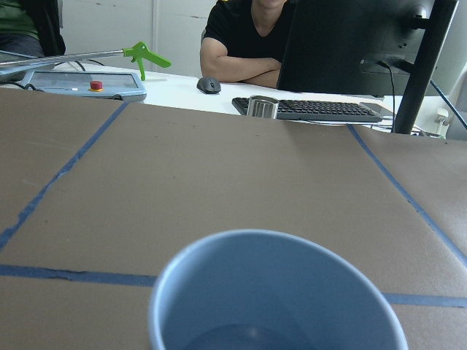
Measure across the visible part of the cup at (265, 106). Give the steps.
True span ≈ 5.6 cm
Edges: (248, 105), (277, 108)
Span in the image = √((277 − 248)² + (108 − 105)²) = 29 px
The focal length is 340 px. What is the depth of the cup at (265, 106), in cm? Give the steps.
Depth = focal length × true span / span in the image = 340 × 5.6 / 29 = 65.7 cm
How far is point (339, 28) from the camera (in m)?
0.64
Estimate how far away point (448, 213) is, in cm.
39.0
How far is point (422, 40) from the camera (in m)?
0.66
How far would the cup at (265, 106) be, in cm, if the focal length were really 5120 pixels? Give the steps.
Depth = focal length × true span / span in the image = 5120 × 5.6 / 29 = 988.7 cm
